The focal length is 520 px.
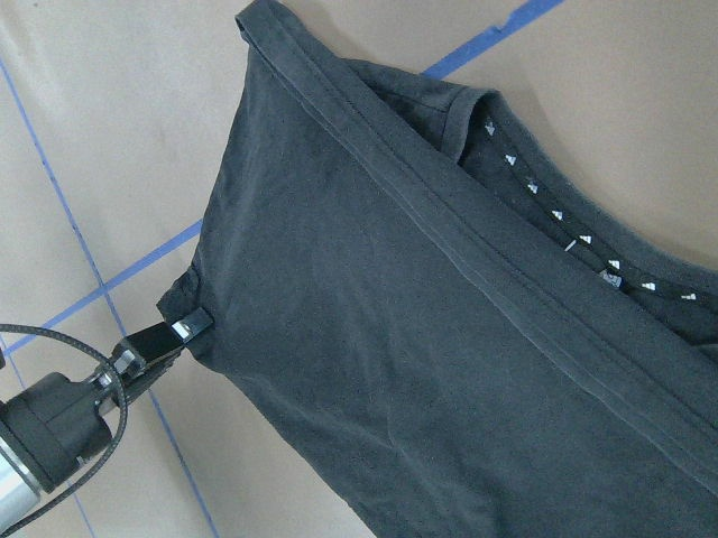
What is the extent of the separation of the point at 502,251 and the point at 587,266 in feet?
0.156

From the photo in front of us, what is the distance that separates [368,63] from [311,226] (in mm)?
124

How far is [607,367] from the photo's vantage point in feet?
0.935

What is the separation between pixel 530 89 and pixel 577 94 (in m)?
0.025

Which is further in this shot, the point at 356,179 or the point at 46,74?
the point at 46,74

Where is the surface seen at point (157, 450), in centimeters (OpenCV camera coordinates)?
(-24.7, 22.3, 63.3)

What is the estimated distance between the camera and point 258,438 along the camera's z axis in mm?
507

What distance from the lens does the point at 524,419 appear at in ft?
1.085

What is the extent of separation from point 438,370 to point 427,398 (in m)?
0.026

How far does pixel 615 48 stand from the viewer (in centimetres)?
25.0

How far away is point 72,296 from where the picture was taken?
0.656m

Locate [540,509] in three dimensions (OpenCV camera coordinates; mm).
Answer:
(117, 158, 338)

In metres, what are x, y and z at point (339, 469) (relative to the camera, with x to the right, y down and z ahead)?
(-0.018, 0.174, 0.448)

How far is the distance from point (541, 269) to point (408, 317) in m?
0.101

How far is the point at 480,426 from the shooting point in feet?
1.153

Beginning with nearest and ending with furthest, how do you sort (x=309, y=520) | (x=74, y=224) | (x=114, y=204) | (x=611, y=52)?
1. (x=611, y=52)
2. (x=309, y=520)
3. (x=114, y=204)
4. (x=74, y=224)

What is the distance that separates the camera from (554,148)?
27.9cm

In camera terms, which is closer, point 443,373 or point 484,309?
point 484,309

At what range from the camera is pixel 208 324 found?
0.492 m

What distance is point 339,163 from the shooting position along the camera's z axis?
14.18 inches

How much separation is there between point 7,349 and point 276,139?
2.251 feet

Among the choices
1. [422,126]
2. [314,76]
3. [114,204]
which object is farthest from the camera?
[114,204]

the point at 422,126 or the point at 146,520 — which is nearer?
the point at 422,126
